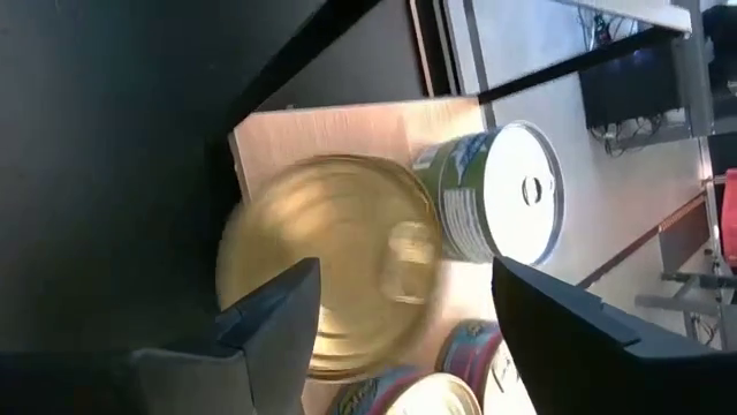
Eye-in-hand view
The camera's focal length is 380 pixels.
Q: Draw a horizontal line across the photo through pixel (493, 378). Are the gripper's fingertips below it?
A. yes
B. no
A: B
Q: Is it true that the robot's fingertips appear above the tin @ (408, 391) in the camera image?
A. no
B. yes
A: B
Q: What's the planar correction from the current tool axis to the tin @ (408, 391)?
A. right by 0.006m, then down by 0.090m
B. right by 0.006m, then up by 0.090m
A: A
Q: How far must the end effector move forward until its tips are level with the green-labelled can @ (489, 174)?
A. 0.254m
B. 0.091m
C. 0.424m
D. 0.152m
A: B
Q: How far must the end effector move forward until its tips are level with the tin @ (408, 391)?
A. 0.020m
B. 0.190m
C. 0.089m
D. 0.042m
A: D
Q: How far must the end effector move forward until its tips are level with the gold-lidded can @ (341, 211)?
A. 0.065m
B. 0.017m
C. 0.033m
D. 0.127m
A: A
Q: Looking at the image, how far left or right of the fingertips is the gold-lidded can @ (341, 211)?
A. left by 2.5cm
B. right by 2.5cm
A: A
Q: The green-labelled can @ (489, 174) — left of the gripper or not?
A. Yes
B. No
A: B
